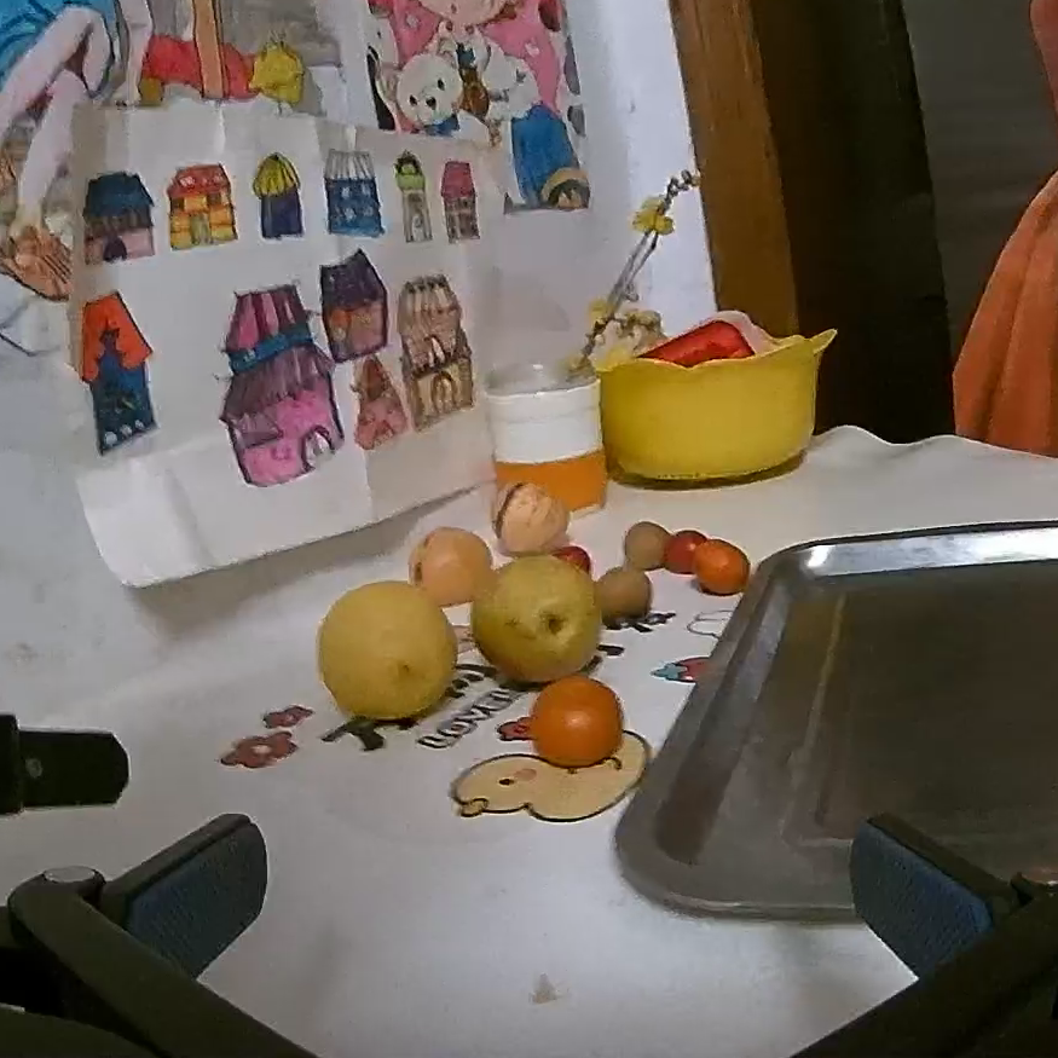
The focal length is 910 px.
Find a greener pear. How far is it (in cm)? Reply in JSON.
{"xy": [543, 616], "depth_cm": 34.9}
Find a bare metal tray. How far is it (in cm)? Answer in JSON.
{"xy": [972, 716], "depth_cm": 29.2}
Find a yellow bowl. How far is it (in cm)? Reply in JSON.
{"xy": [712, 414], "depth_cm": 63.3}
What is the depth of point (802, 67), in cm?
77.7
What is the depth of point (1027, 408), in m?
0.88
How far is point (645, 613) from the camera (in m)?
0.44
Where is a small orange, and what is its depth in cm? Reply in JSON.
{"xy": [576, 722], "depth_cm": 30.2}
